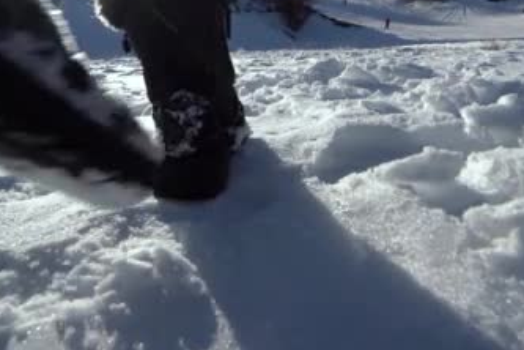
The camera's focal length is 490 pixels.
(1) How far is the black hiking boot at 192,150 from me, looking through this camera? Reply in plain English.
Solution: The camera sees the black hiking boot at 192,150 at a depth of 0.999m.
